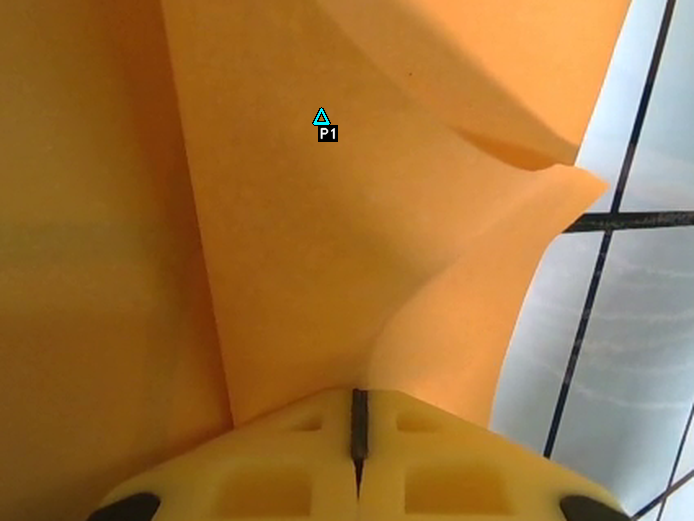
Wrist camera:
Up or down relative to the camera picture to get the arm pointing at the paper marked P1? Up.
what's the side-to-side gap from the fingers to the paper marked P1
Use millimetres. Left by 5 mm.
